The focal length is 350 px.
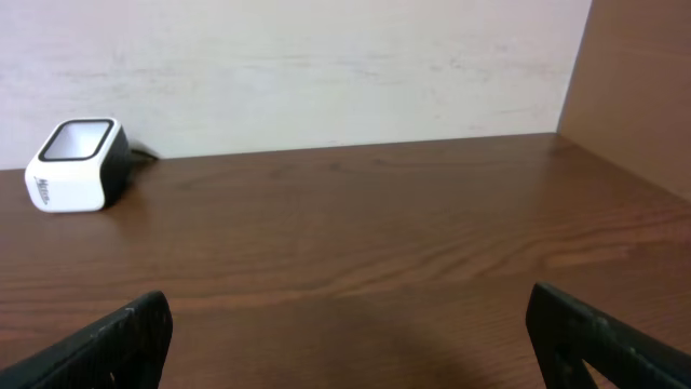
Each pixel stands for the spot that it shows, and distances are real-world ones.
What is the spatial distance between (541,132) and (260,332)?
0.614 meters

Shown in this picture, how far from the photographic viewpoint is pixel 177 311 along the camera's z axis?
0.300m

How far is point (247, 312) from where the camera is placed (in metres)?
0.300

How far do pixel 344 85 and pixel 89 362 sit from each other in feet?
1.738

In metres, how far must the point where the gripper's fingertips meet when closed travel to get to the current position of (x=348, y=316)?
0.212

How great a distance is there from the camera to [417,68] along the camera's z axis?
556mm

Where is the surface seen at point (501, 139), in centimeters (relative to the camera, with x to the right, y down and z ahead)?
(28.6, -9.5, 62.7)

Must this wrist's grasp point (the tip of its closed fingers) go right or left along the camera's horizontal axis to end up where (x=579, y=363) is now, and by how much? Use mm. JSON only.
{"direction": "right", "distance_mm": 56}

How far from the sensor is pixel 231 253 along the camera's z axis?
0.366 m

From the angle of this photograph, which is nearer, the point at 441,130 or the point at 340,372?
the point at 340,372

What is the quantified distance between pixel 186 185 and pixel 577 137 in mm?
645

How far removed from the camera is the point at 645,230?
396 mm

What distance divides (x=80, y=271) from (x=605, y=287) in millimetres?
503

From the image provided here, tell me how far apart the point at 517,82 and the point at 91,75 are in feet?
2.174

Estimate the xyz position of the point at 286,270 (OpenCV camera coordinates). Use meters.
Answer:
(-0.055, 0.076, 0.344)

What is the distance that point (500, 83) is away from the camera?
590mm

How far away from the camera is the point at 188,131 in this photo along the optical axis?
0.550 metres

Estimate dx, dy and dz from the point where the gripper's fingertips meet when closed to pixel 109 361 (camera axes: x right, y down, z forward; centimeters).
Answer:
(-4.6, -0.1, -2.6)

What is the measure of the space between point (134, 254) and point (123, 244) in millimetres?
26

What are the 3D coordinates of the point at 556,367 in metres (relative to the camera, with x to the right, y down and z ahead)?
(0.051, 0.042, 0.083)

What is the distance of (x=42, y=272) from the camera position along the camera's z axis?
0.342 meters

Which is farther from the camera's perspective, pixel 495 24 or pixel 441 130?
pixel 441 130

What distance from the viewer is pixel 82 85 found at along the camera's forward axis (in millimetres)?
496

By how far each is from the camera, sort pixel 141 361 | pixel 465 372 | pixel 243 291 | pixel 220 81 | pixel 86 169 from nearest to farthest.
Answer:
pixel 141 361 → pixel 465 372 → pixel 243 291 → pixel 86 169 → pixel 220 81

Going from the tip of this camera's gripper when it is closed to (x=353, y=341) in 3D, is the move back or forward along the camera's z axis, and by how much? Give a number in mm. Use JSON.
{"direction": "forward", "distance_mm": 179}

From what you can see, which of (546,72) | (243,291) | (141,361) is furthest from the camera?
(546,72)

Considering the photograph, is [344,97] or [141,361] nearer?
[141,361]
